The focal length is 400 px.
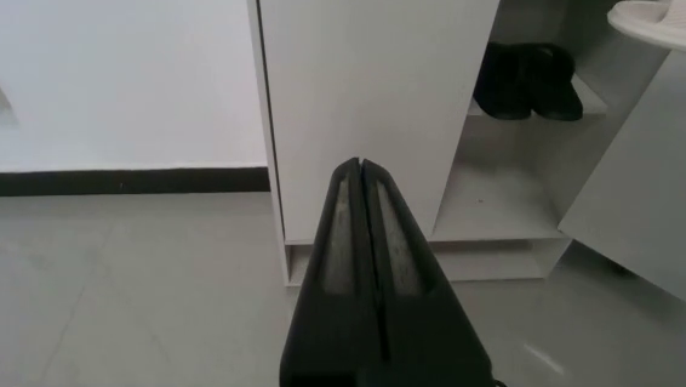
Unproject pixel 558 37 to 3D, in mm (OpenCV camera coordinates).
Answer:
(428, -313, 799)

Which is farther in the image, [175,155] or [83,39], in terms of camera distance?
[175,155]

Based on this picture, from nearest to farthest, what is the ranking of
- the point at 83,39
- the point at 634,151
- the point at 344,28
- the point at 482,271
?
the point at 344,28
the point at 634,151
the point at 83,39
the point at 482,271

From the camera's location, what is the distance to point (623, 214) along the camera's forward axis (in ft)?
2.210

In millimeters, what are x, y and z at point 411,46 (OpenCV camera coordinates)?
(82, -177, 478)

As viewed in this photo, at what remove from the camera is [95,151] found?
91.4 centimetres

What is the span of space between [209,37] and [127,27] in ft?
0.494

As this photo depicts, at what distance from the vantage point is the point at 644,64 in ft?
1.915

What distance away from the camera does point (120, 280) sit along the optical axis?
83.8 cm

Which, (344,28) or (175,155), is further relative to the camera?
(175,155)

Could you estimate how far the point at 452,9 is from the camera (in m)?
0.451

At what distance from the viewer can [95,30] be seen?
0.726 m

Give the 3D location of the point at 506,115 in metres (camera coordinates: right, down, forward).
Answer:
(0.250, -0.120, 0.619)

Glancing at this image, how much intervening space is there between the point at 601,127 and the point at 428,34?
0.396 metres

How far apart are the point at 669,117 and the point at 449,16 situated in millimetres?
361

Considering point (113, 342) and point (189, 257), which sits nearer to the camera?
point (113, 342)

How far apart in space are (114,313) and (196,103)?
468mm

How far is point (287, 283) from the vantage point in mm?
815

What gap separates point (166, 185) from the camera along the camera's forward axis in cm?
98.9

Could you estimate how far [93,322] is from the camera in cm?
77.6

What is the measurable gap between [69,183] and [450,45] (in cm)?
95.9

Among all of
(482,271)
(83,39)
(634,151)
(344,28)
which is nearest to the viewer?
(344,28)

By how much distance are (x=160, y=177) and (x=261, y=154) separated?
10.41 inches
